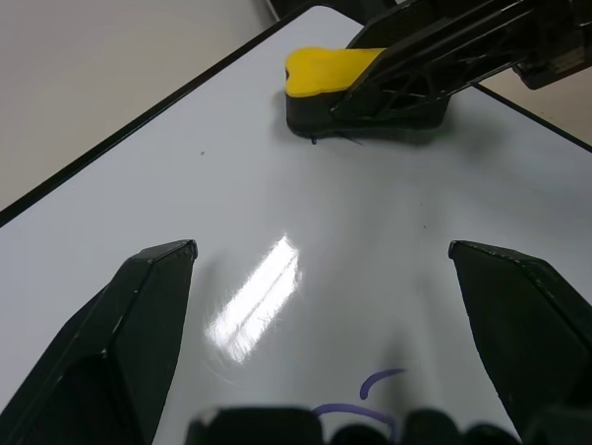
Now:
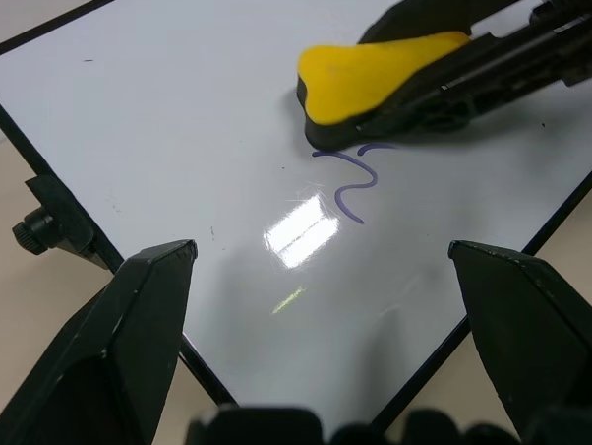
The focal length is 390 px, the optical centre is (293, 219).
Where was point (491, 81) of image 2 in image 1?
moved
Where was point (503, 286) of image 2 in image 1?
on the gripper
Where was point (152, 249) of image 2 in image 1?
on the gripper
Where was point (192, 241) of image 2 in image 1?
on the gripper
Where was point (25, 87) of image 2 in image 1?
out of view
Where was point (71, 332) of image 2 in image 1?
on the gripper
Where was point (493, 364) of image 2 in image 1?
on the gripper
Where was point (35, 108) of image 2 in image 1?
out of view
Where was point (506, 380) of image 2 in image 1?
on the gripper
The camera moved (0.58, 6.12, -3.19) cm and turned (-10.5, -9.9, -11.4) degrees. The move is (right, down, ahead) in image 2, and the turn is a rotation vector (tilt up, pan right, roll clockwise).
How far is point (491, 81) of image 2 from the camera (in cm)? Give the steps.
Match in image 1: it moved, so can't triangulate
Estimated depth ≈ 12.3 cm
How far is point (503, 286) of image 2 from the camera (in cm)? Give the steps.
Match in image 1: it moves with the camera, so can't triangulate
Estimated depth ≈ 8.1 cm
